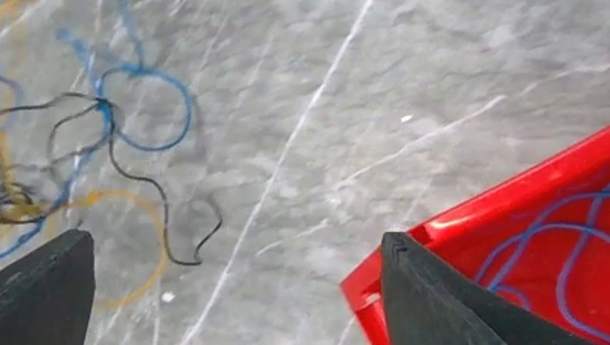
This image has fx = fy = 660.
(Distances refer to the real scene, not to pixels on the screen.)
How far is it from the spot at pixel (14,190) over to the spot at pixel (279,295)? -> It comes to 0.210 metres.
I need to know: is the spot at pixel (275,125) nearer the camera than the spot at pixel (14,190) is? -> yes
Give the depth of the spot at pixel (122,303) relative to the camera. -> It's roughly 0.398 metres from the lens.
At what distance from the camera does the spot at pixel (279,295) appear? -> Somewhere near 0.357 metres.
